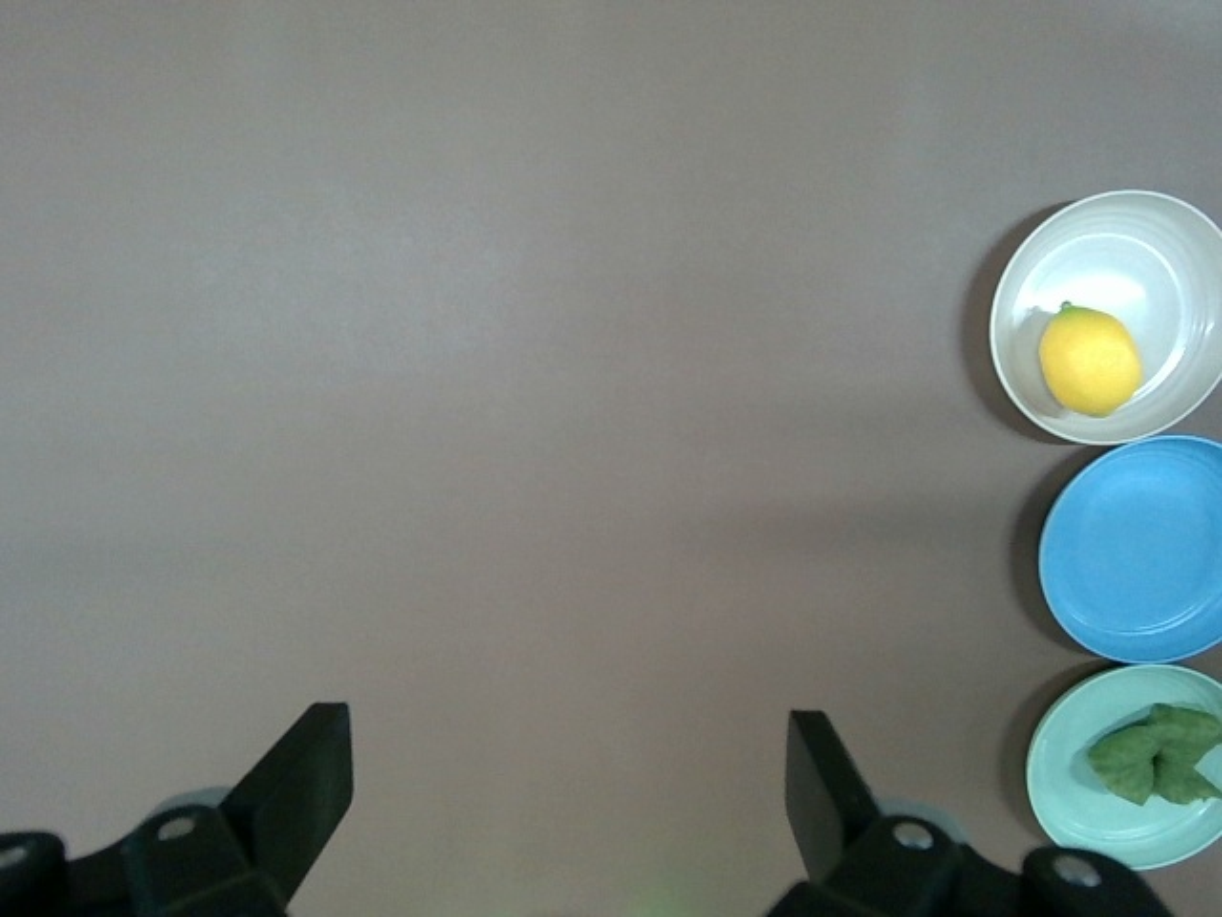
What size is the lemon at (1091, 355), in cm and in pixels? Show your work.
True size ≈ 7.4 cm
Edges: (1074, 409), (1105, 314)
Size in pixels = √((1105 - 1074)² + (409 - 314)²) = 100 px
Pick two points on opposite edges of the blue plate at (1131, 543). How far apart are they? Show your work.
True size ≈ 19.1 cm
Edges: (1130, 444), (1130, 661)
Size in pixels = 661 - 444 = 217 px
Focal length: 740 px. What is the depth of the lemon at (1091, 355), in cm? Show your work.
Distance from the camera = focal length × true size / size in pixels = 740 × 7.4 / 100 = 54.8 cm
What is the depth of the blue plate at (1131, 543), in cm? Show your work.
Distance from the camera = focal length × true size / size in pixels = 740 × 19.1 / 217 = 65.1 cm
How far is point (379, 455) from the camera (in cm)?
63.3
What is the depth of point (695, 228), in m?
0.598
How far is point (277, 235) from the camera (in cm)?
60.4
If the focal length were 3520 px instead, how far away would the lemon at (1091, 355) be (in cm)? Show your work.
Distance from the camera = focal length × true size / size in pixels = 3520 × 7.4 / 100 = 260.5 cm
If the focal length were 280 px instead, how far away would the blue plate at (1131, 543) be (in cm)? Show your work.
Distance from the camera = focal length × true size / size in pixels = 280 × 19.1 / 217 = 24.6 cm
